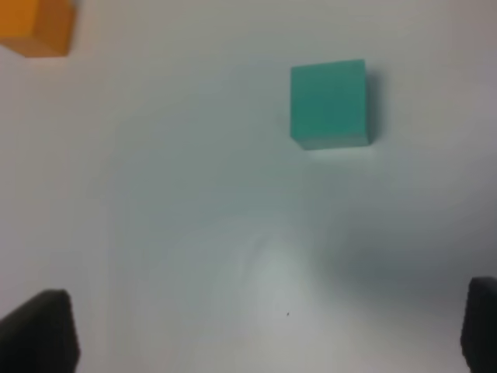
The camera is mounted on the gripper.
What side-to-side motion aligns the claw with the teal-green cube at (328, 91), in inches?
right by 1.7 inches
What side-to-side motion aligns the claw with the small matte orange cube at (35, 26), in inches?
left by 6.3 inches
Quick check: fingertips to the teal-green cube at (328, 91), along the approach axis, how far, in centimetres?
about 16.9 centimetres
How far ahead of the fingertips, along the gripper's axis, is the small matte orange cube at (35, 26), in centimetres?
about 26.9 centimetres
